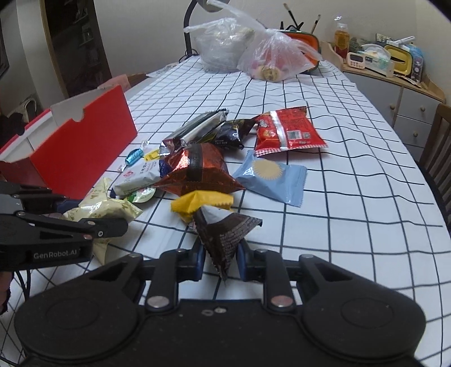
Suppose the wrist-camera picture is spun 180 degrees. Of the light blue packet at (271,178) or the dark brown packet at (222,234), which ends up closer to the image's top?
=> The dark brown packet.
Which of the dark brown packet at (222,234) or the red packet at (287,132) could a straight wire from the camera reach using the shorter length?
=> The dark brown packet.
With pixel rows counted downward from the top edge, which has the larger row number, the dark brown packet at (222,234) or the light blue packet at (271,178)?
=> The dark brown packet.
